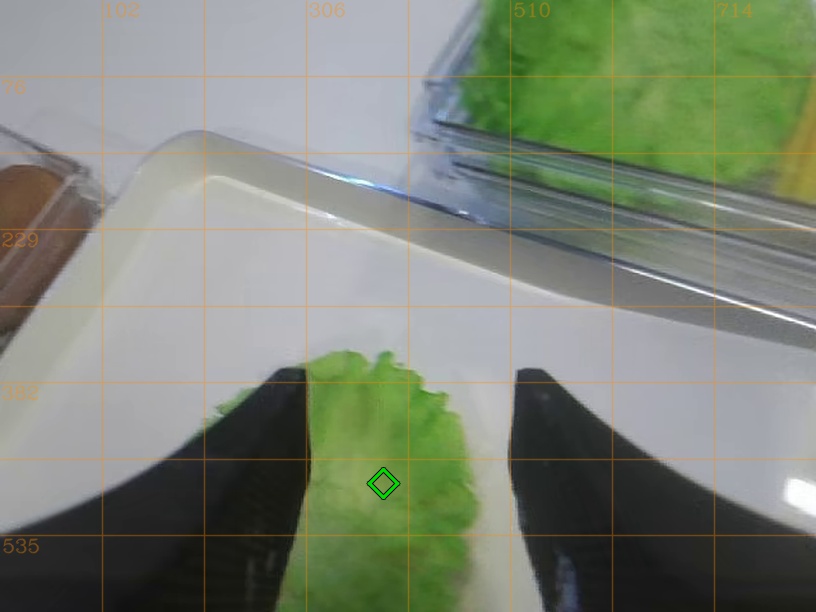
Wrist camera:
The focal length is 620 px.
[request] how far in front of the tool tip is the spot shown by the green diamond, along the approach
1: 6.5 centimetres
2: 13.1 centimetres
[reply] 1
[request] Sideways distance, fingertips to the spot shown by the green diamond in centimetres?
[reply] Left 0.9 centimetres
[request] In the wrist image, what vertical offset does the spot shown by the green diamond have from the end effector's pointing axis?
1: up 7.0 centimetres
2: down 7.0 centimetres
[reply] 2
